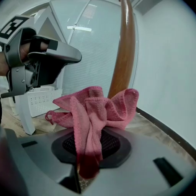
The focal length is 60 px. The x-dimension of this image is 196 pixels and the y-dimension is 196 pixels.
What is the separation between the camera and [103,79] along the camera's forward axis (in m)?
0.74

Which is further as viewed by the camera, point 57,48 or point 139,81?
point 139,81

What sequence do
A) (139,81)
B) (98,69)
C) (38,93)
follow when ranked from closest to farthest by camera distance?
(38,93)
(98,69)
(139,81)

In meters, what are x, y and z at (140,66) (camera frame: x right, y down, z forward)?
(0.683, -0.502, 0.753)

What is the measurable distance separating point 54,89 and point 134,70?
111.8cm

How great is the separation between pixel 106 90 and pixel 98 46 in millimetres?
587

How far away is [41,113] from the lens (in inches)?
12.40

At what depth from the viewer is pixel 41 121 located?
0.881ft

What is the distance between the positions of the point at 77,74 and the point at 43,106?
48.2 centimetres

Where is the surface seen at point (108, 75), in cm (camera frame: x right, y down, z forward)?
(15.0, -30.2, 75.0)

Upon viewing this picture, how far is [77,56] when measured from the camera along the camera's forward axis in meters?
0.10

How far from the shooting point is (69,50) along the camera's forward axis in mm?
77

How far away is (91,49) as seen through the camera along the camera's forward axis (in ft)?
1.84

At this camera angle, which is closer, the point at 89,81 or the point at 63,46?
the point at 63,46

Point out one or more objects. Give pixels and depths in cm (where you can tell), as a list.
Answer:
- pole (125, 50)
- basket (42, 100): 30.3 cm
- cloth (95, 107)

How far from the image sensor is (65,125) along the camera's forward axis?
7.3 centimetres

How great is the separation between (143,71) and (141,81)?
0.17m

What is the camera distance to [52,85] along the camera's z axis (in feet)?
1.70
